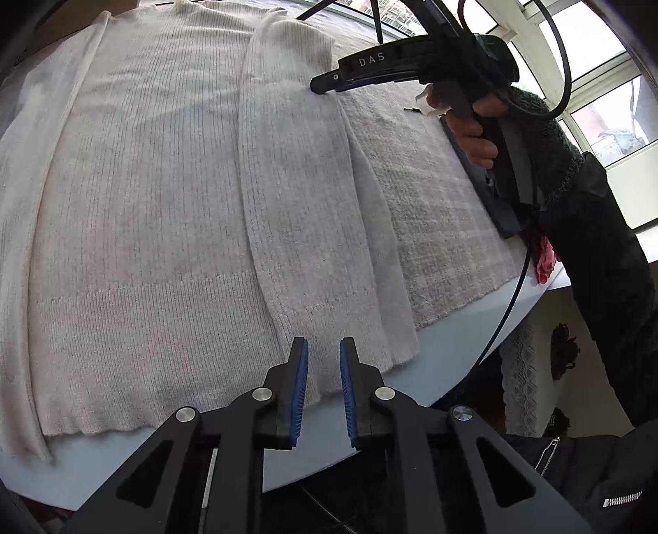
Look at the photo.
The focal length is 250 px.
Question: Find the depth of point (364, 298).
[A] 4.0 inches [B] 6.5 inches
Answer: [B] 6.5 inches

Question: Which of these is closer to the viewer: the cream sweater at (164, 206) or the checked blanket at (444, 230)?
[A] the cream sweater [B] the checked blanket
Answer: [A] the cream sweater

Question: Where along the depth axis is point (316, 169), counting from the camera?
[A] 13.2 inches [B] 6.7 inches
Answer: [B] 6.7 inches

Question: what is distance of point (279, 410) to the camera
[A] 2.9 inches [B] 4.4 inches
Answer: [A] 2.9 inches

